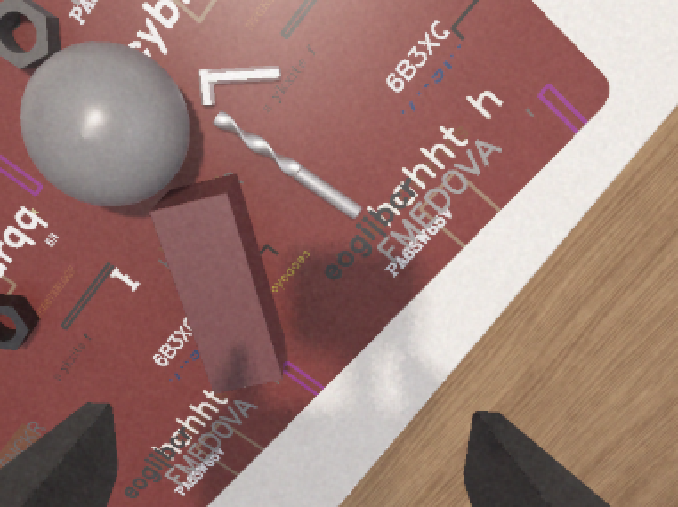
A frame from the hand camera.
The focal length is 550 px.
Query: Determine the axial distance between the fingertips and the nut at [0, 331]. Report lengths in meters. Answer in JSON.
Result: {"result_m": 0.189}
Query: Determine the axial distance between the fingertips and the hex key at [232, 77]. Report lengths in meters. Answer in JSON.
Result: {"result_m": 0.186}
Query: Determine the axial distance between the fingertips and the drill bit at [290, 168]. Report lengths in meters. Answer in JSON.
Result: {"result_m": 0.187}
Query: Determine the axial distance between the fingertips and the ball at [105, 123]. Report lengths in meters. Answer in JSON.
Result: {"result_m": 0.127}
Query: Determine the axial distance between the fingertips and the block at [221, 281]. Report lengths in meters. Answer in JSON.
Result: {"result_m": 0.153}
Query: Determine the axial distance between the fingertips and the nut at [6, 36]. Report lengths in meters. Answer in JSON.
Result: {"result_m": 0.184}
